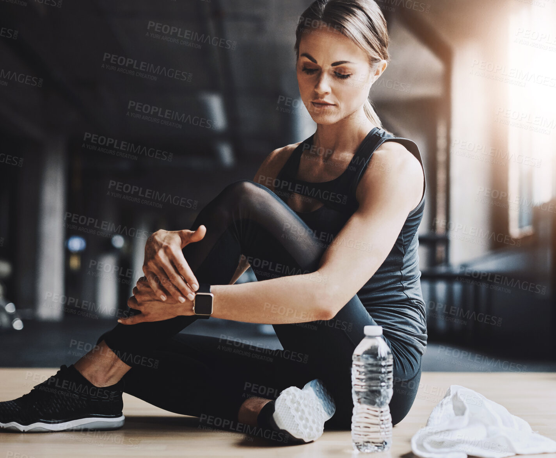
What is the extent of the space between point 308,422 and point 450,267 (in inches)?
194

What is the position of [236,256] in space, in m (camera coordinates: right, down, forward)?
(-0.09, 0.06, 1.31)

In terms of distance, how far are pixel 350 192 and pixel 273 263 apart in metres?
0.26

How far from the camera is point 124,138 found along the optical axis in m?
10.4

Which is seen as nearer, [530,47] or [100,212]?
[530,47]

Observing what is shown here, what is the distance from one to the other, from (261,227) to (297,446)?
52cm

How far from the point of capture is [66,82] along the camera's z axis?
7365 millimetres

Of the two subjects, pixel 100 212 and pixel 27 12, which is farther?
pixel 100 212

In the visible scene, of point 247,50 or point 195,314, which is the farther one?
point 247,50

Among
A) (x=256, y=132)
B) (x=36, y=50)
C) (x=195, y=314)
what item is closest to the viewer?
(x=195, y=314)

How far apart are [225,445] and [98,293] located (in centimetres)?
1037

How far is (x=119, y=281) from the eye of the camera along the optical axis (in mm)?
11790

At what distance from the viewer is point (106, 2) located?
519cm

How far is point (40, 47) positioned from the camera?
20.0 feet

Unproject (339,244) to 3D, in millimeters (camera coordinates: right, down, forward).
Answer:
(130, 33, 1247)

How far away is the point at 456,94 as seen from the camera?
6.01 metres

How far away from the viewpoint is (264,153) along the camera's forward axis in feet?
36.4

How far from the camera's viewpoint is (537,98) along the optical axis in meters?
4.65

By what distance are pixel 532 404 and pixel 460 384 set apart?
0.52 meters

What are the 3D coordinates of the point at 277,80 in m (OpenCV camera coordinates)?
(-0.01, -1.84, 7.19)

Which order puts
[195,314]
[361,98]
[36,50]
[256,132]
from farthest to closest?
[256,132], [36,50], [361,98], [195,314]

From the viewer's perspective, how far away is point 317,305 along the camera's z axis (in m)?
1.19

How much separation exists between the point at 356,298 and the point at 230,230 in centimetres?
32
